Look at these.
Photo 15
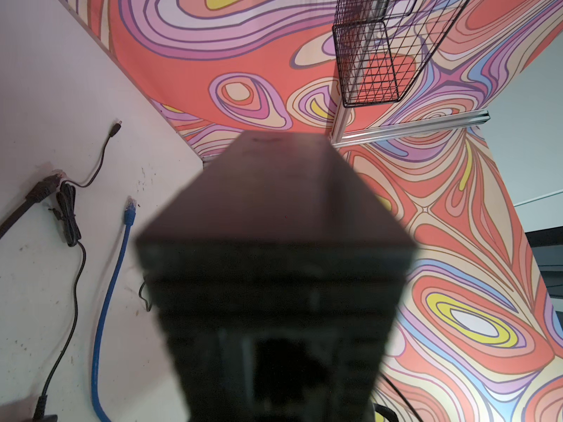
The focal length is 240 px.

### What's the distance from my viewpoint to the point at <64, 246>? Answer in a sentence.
Looking through the camera, the point at <64, 246> is about 26.3 centimeters away.

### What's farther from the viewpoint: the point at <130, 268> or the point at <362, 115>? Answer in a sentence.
Comparing the point at <362, 115> and the point at <130, 268>, the more distant object is the point at <362, 115>.

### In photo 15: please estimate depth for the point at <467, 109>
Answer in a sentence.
The z-distance from the camera to the point at <467, 109> is 76.9 centimeters.

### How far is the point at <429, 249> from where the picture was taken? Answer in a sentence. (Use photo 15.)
The point at <429, 249> is at a depth of 71.4 centimeters.

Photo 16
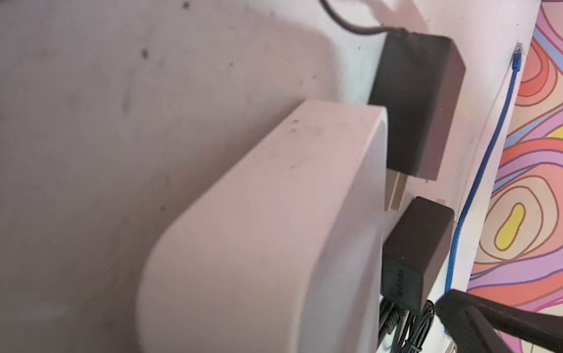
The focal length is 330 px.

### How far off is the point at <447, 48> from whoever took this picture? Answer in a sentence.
From the viewpoint of this photo, the point at <447, 48> is 10.1 centimeters away.

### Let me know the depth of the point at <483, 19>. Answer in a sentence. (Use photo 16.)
From the lens, the point at <483, 19> is about 21.7 centimeters away.

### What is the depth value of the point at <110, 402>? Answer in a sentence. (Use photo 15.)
The point at <110, 402> sits 29.4 centimeters from the camera.

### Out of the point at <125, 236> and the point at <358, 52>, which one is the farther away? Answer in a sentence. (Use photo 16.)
Of the point at <125, 236> and the point at <358, 52>, the more remote from the camera is the point at <358, 52>.

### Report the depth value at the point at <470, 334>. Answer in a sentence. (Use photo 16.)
From where the picture was taken, the point at <470, 334> is about 9.1 centimeters away.

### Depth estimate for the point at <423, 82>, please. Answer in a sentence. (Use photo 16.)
The point at <423, 82> lies at roughly 10.6 centimeters from the camera.

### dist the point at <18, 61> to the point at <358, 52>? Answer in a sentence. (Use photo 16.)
Measured point to point, the point at <18, 61> and the point at <358, 52> are 8.5 centimeters apart.

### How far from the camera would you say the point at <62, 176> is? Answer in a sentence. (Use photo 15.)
The z-distance from the camera to the point at <62, 176> is 26.1 centimeters.

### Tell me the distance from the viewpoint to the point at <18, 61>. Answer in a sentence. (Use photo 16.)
The z-distance from the camera to the point at <18, 61> is 5.1 centimeters.

